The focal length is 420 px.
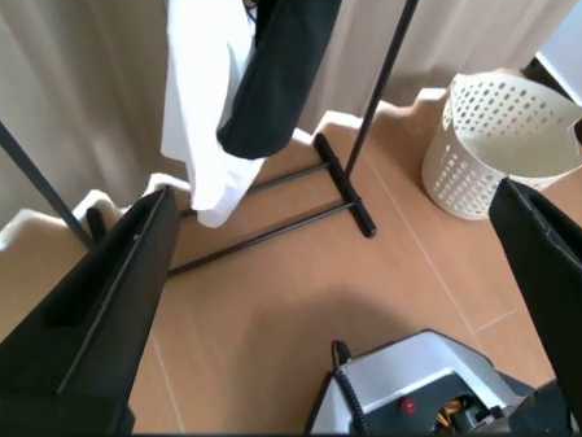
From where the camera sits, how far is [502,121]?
1.403 metres

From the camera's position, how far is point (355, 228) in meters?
1.342

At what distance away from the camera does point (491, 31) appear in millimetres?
1407

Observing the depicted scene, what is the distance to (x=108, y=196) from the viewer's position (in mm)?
1218

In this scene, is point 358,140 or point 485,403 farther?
point 358,140

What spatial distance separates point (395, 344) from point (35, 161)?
917 millimetres

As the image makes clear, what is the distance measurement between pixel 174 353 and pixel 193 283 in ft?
0.644

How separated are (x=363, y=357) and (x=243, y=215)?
585 mm

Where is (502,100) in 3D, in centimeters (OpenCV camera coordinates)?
(69.1, -38.6, 134.4)

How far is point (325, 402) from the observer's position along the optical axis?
880mm

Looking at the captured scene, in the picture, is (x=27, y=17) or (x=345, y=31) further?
(x=345, y=31)

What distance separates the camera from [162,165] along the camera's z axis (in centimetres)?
118.9

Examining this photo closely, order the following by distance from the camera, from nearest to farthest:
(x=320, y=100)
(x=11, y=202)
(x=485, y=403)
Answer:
(x=485, y=403) → (x=11, y=202) → (x=320, y=100)

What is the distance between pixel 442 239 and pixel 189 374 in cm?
86.2

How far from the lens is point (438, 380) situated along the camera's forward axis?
922 mm

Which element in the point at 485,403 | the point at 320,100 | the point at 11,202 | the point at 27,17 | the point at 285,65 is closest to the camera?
the point at 285,65

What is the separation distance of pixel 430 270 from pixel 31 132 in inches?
43.71

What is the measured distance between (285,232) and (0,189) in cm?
74.5

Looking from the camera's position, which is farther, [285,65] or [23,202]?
[23,202]

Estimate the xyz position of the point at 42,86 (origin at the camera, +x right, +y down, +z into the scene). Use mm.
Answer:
(-466, -249, 804)

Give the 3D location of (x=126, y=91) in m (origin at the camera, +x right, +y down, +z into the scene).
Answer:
(-0.346, -0.269, 0.901)

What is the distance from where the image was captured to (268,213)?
52.32 inches

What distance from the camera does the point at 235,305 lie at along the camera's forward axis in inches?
47.75
